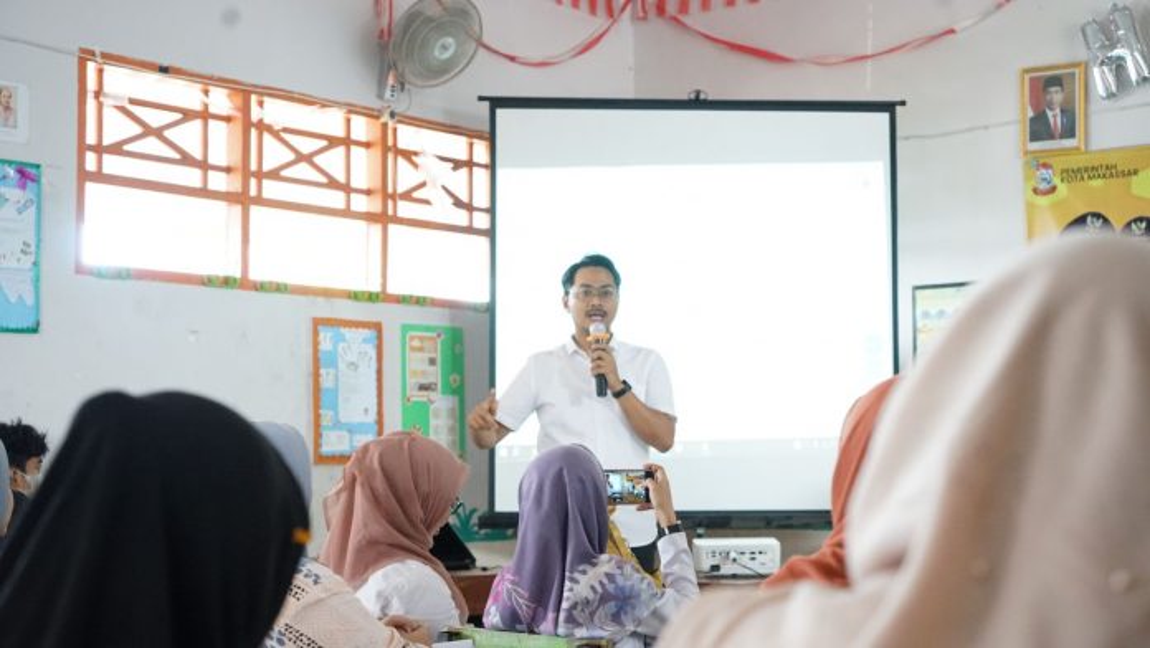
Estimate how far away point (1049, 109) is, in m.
5.143
